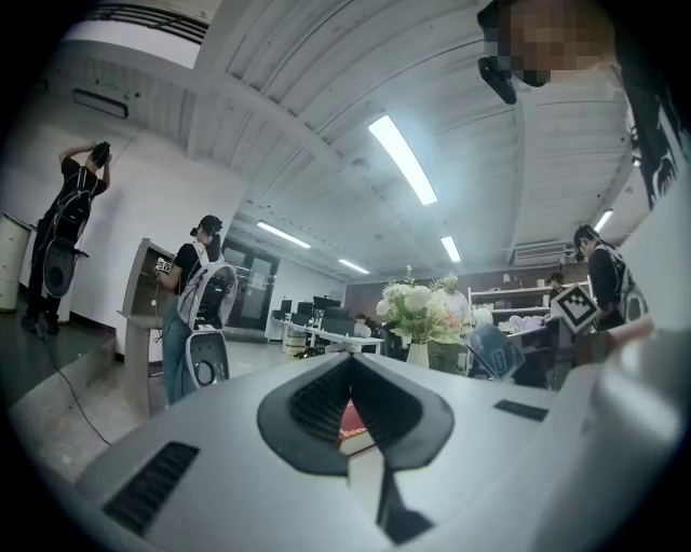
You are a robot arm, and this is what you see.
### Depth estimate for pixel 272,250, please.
4.44 metres

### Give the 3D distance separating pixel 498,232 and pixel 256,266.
6.14 metres

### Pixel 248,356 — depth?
2.75 metres

